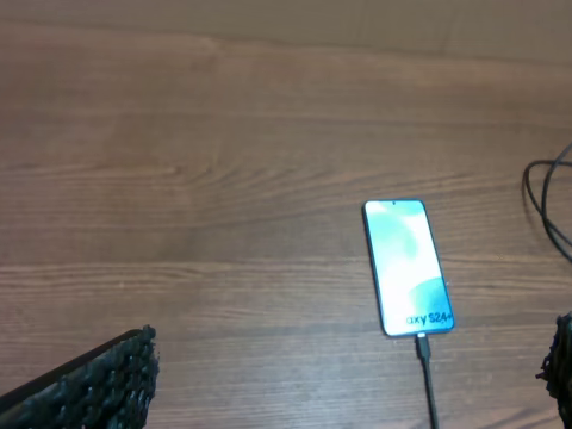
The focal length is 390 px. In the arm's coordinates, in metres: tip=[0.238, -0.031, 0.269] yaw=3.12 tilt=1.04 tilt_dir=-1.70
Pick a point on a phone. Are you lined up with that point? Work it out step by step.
Phone: at (412, 292)
Where the gripper would land, going straight down: below the picture
Offset right in the picture ≈ 0.126 m
Offset up in the picture ≈ 0.131 m
Picture right, in the arm's axes = (cos(yaw), sin(yaw)) = (cos(3.12), sin(3.12)) = (-1.000, 0.022)
Picture up, in the arm's axes = (-sin(yaw), cos(yaw)) = (-0.022, -1.000)
Move = offset right * picture right + offset up * picture up = 0.126 * (-1.000, 0.022) + 0.131 * (-0.022, -1.000) = (-0.129, -0.128) m
Goal = tip + move = (0.238, -0.031) + (-0.129, -0.128) = (0.109, -0.159) m
Length of the move = sqrt((-0.129)^2 + (-0.128)^2) = 0.182 m
Lined up (within 0.02 m)? 0.182 >= 0.02, so no
